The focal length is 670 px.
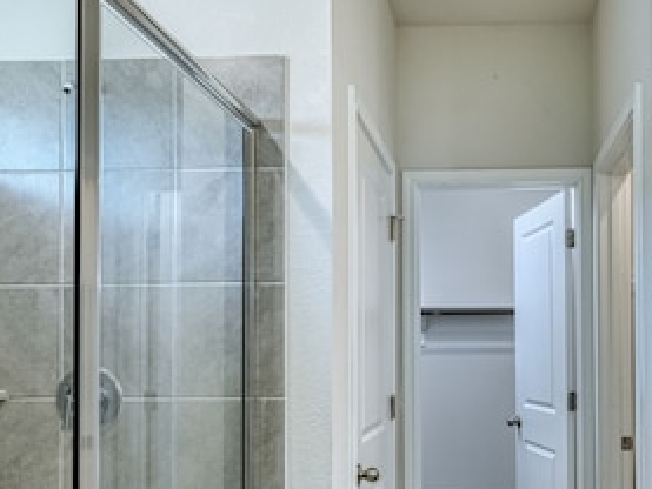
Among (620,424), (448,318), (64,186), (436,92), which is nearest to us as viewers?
(64,186)

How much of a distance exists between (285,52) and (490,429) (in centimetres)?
440

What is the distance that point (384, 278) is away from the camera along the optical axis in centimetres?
252

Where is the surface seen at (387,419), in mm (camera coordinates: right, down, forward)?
(237, 661, 2477)

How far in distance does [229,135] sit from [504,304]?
12.9 ft

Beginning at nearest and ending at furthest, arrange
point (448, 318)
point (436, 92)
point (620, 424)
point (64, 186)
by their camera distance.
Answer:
point (64, 186) < point (620, 424) < point (436, 92) < point (448, 318)

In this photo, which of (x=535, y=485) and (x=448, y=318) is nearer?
(x=535, y=485)

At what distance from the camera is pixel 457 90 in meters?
2.86

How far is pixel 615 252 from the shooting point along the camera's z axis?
2.54 m

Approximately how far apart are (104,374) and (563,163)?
2017 mm

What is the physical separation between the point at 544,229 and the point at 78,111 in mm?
2153

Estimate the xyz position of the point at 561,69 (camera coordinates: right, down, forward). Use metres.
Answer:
(0.99, -0.73, 2.78)

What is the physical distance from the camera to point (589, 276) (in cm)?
258

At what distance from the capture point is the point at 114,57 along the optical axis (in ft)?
4.85

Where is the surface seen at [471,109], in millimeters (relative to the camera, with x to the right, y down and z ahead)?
(624, -556, 2824)

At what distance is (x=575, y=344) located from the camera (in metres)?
2.60

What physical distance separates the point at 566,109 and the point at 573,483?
1.56 m

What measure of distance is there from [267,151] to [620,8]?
1.28 m

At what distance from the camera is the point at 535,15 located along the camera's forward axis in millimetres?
2776

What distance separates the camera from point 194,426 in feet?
5.32

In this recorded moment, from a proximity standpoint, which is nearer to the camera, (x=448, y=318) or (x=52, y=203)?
(x=52, y=203)

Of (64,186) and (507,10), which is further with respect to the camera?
(507,10)

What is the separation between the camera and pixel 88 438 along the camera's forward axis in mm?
1270
